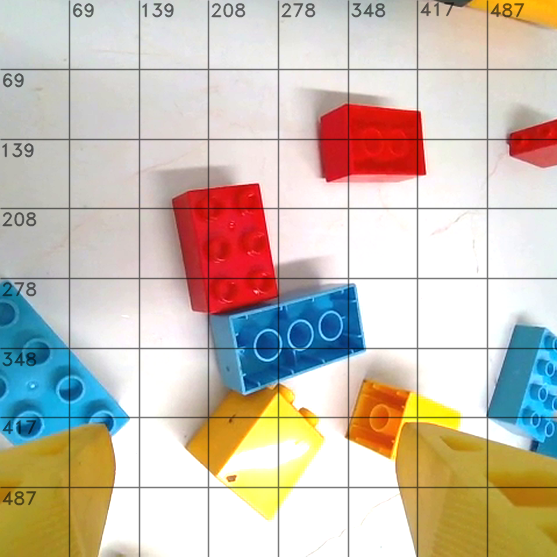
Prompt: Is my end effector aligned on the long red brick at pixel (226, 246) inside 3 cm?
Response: yes

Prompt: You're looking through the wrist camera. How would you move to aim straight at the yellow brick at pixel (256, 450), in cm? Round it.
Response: right: 0; down: 6

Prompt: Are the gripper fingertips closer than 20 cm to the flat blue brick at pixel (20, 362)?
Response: yes

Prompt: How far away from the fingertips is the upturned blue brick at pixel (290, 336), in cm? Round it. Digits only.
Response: 10

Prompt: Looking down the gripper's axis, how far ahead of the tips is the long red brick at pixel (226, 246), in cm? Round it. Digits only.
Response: 10

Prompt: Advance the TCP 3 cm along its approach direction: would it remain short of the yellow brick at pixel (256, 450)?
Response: yes

